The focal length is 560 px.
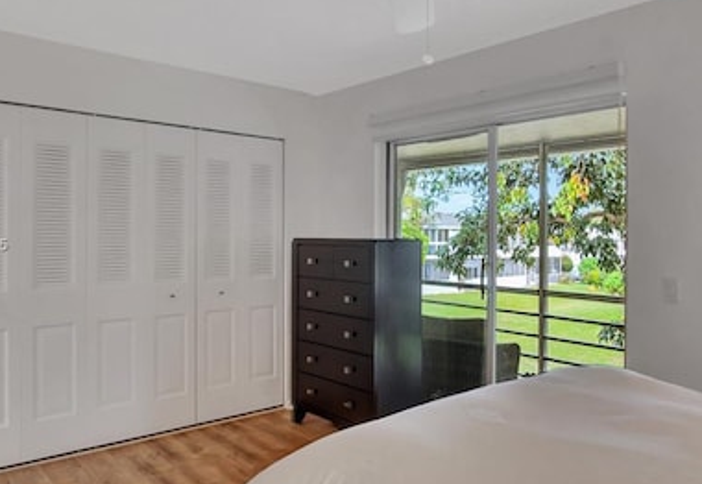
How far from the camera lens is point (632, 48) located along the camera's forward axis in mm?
2504

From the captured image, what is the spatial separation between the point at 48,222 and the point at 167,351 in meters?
1.01

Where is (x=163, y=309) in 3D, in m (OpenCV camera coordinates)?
(-1.13, 0.41, 3.42)

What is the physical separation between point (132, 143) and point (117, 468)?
1783 millimetres

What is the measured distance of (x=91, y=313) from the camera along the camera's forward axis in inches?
125

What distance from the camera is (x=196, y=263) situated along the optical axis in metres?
3.55

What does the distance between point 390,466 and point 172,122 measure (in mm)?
2867

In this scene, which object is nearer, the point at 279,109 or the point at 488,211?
the point at 488,211

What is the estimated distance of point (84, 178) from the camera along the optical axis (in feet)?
10.3

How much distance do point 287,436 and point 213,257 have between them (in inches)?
47.4

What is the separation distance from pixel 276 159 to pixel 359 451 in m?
2.95

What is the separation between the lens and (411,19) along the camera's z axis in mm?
1932

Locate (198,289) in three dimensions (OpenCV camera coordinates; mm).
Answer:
(-958, 298, 3561)

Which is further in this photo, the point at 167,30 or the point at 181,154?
the point at 181,154

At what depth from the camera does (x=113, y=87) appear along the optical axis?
10.6ft

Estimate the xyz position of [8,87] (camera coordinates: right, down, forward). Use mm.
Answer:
(-1746, -786, 2912)

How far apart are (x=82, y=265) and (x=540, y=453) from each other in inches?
108

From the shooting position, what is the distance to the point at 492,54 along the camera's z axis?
3.05 meters

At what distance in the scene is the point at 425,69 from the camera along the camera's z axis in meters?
3.43

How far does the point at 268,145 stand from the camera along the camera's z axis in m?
3.86
